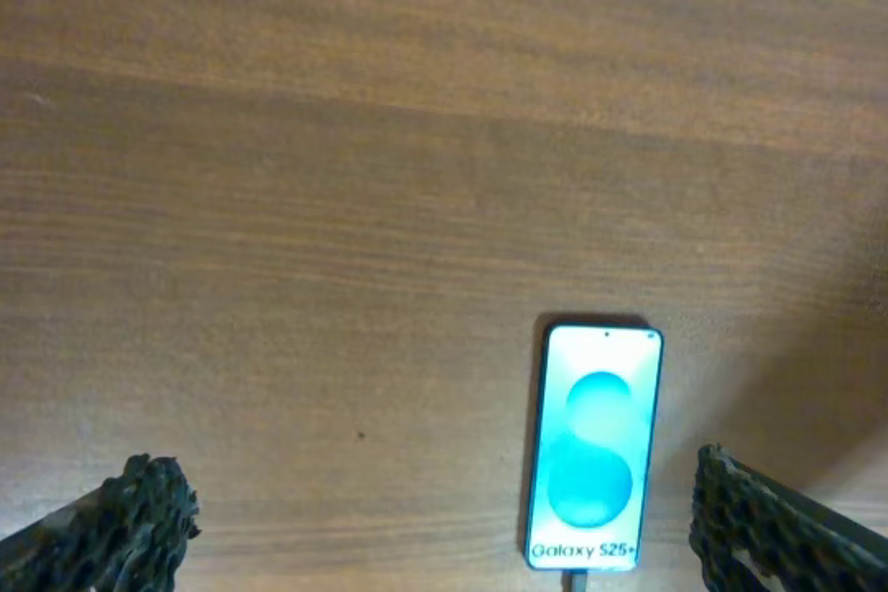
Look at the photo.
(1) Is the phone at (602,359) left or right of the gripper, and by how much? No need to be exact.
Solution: It's 10 centimeters right.
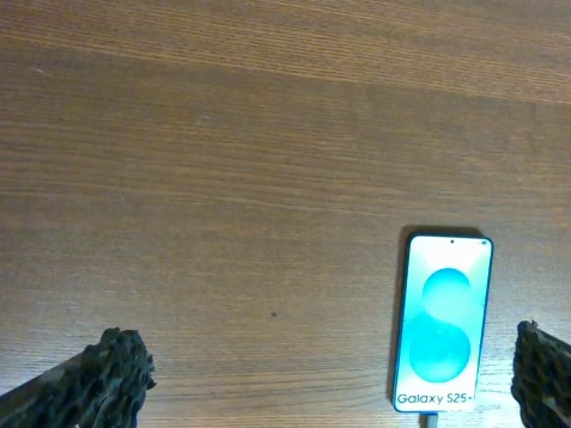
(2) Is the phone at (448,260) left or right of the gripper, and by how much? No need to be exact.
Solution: It's 10 centimeters right.
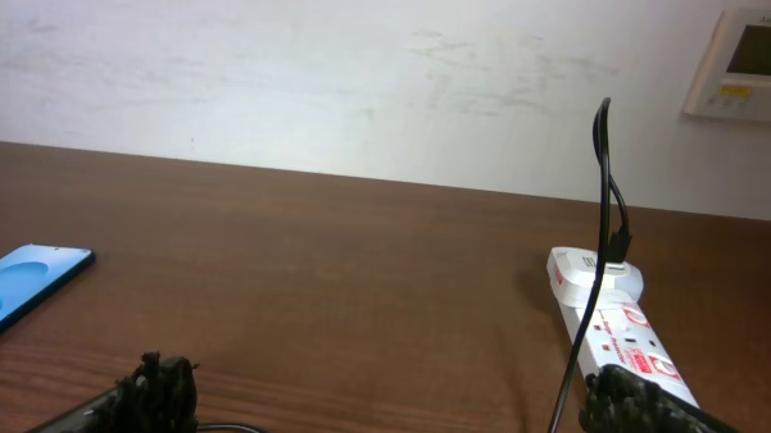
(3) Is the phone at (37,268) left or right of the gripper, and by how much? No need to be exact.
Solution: It's 33 centimeters left.
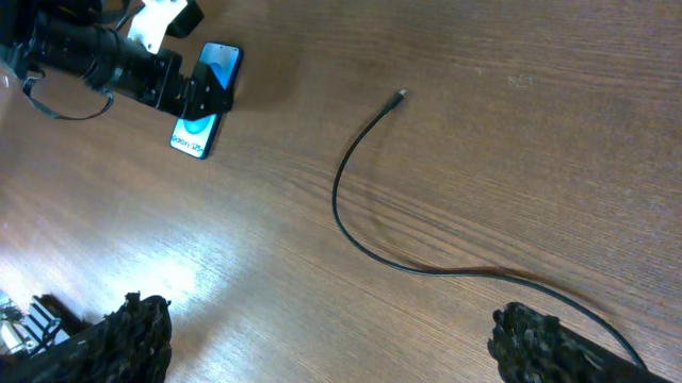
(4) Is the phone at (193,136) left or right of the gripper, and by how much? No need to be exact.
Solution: It's 20 centimeters left.
